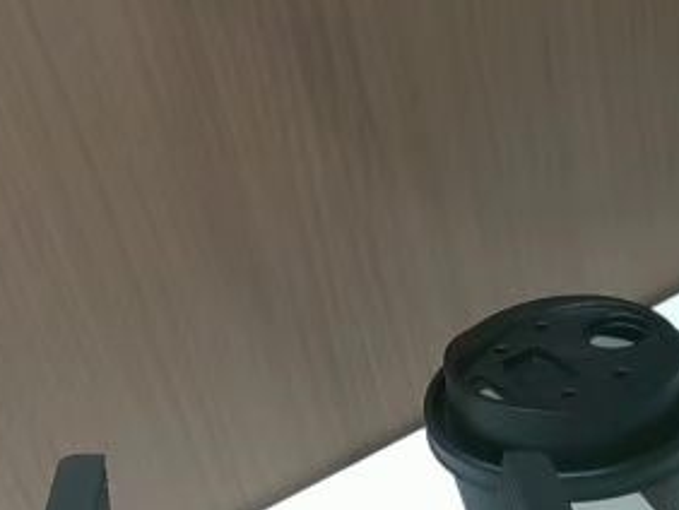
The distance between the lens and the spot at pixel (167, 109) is 36.7 cm.
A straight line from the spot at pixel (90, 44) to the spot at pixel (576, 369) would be 20.5 cm long.
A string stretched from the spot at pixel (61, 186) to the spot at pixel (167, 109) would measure 5.1 cm.
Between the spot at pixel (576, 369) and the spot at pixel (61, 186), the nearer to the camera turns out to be the spot at pixel (576, 369).
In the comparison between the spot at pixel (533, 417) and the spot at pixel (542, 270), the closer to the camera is the spot at pixel (533, 417).
